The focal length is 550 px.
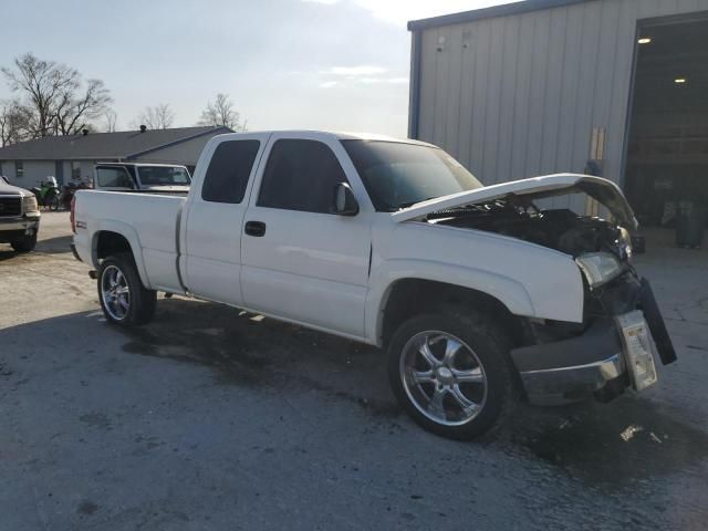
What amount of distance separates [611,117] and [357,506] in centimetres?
1018

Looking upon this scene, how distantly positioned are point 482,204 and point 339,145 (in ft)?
3.84

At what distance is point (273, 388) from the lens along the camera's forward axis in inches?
171

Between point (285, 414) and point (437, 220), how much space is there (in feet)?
5.63

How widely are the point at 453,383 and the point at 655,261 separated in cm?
961

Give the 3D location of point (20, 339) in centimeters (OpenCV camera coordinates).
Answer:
(-336, 74, 554)

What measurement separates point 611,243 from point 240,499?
283 centimetres

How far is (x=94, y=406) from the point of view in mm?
3969

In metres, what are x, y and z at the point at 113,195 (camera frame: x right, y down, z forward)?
(-2.56, -0.75, 5.86)

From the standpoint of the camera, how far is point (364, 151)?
13.8 ft

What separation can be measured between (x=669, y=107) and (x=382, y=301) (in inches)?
900

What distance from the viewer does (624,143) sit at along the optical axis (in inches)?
419

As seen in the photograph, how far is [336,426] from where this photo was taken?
147 inches

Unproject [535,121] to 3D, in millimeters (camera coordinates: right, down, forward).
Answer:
(3788, -3005, 11469)

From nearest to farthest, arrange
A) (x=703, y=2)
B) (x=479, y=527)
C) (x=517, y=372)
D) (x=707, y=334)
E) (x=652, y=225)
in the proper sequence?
1. (x=479, y=527)
2. (x=517, y=372)
3. (x=707, y=334)
4. (x=703, y=2)
5. (x=652, y=225)

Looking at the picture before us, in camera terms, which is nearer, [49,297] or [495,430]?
[495,430]

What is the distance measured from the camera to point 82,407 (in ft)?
12.9

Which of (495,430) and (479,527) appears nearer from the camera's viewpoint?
(479,527)

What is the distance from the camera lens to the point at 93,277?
6.42 metres

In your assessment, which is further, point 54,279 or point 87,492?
point 54,279

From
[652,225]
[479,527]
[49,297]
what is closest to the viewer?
[479,527]

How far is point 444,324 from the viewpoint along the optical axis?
3.45 metres

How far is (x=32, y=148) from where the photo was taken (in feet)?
150
